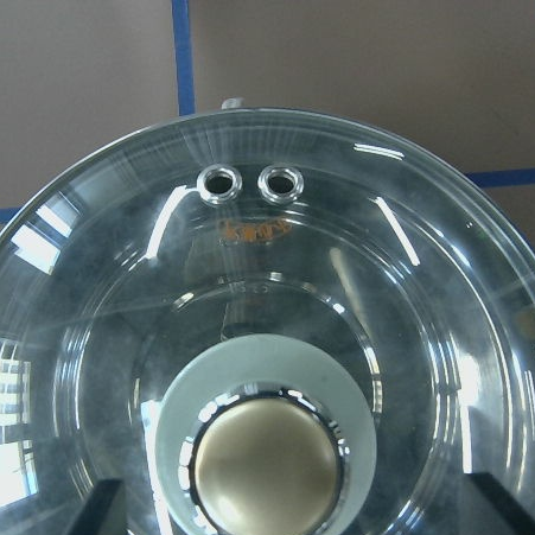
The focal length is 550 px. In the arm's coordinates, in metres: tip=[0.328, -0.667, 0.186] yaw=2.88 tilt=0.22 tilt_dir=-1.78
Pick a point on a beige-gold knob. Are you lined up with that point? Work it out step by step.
Beige-gold knob: pixel (266, 467)
Where the gripper would land: (289, 487)
Error right in the picture ≈ -0.007 m
Error up in the picture ≈ 0.010 m
Picture right, in the arm's axes = (cos(yaw), sin(yaw)) = (cos(2.88), sin(2.88)) = (-0.966, 0.259)
Picture up, in the arm's axes = (-sin(yaw), cos(yaw)) = (-0.259, -0.966)
Move = error right × picture right + error up × picture up = -0.007 × (-0.966, 0.259) + 0.010 × (-0.259, -0.966) = (0.004, -0.011) m
Goal = tip + move = (0.328, -0.667) + (0.004, -0.011) = (0.332, -0.678) m
Length of the move = √(0.004² + (-0.011)²) = 0.012 m
Lined up (within 0.02 m)? 0.012 < 0.02, so yes
